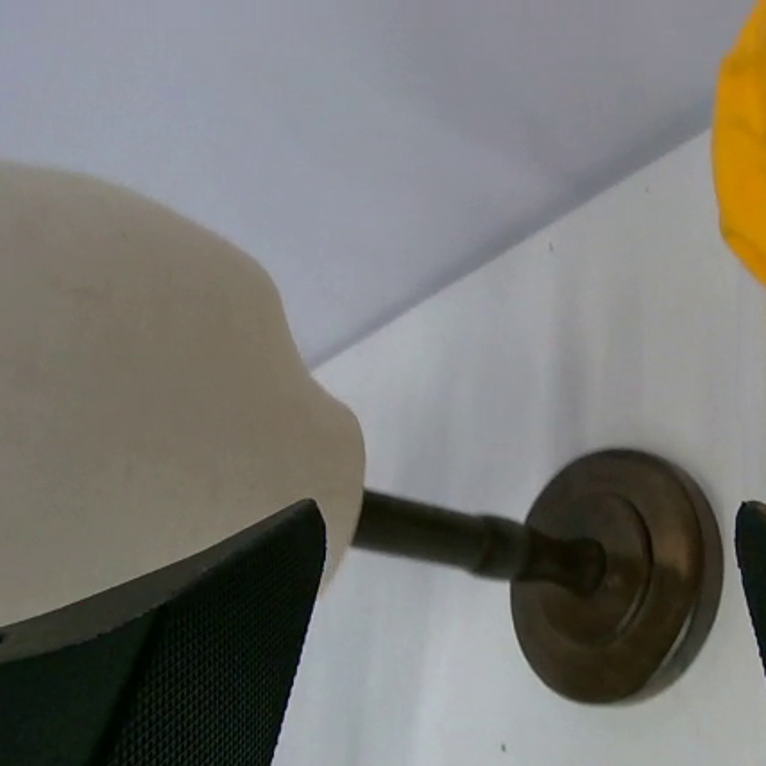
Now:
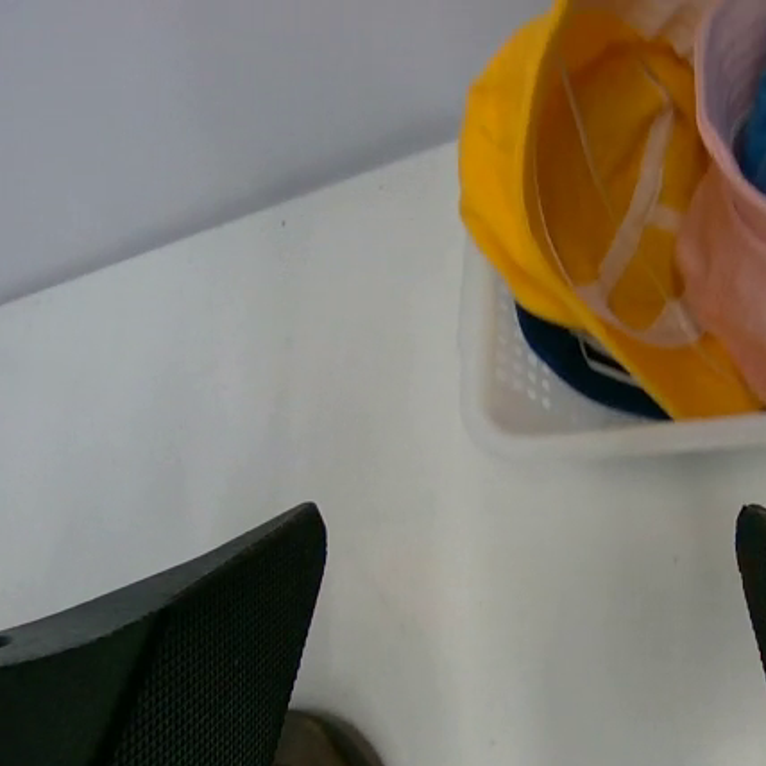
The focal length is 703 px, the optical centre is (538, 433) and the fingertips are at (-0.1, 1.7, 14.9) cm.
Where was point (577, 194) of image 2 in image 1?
out of view
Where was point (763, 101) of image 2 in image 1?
out of view
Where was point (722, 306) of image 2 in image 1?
out of view
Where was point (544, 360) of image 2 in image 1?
out of view
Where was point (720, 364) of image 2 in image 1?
out of view
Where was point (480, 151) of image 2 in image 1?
[738, 152]
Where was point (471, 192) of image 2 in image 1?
[731, 209]
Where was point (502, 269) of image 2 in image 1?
out of view
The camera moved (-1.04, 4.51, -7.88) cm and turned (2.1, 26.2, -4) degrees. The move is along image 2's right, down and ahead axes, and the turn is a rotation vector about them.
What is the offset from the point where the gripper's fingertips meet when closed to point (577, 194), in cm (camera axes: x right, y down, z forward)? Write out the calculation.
Same point in image 1: out of view, so can't triangulate
Depth: about 36.5 cm
Right of the camera = (x - centre x) * depth / focal length = (577 - 538) * 36.5 / 703 = 2.0 cm
Down from the camera = (y - centre y) * depth / focal length = (194 - 433) * 36.5 / 703 = -12.4 cm
Offset = (right, down, depth) - fingertips = (2.0, -12.4, 36.5) - (-0.1, 1.7, 14.9) = (2.1, -14.1, 21.6) cm
Between the fingers? no
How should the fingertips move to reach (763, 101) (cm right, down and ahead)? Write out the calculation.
Same point in image 1: out of view, so can't triangulate
Depth: about 27.6 cm
Right of the camera: about 9.0 cm
Down from the camera: about -13.2 cm
Offset = (right, down, depth) - fingertips = (9.0, -13.2, 27.6) - (-0.1, 1.7, 14.9) = (9.1, -14.9, 12.7) cm
Between the fingers? no
